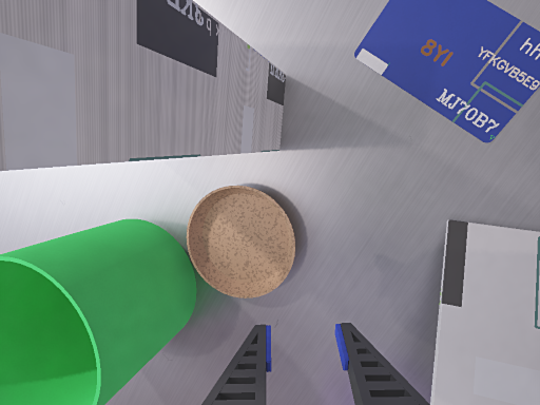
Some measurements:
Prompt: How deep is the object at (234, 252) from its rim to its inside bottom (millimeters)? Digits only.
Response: 10

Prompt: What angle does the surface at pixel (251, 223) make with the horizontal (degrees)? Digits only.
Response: 0

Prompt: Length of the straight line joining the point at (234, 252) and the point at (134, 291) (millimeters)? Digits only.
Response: 67

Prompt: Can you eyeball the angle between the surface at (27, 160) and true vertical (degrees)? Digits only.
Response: 0

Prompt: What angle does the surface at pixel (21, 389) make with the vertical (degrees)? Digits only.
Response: 0

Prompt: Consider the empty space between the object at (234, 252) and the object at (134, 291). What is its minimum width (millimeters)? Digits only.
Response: 10

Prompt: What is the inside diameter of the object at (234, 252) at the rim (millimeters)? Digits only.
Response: 69

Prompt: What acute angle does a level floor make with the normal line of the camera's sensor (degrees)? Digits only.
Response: 71

